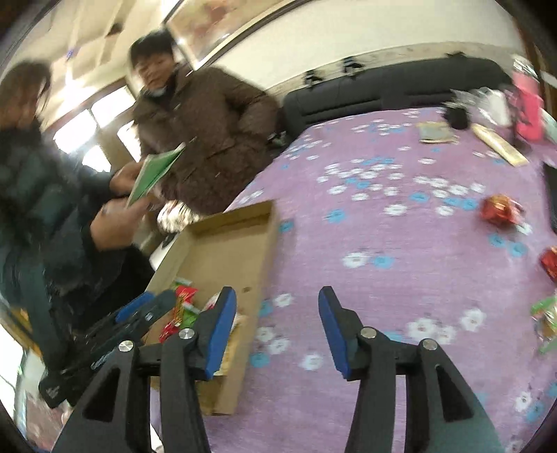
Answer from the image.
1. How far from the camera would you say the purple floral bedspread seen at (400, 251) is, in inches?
8.2
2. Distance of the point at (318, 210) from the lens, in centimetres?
32.9
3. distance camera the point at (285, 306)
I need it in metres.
0.230
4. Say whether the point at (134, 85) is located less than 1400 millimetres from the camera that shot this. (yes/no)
No.
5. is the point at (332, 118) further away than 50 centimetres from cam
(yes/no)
Yes.
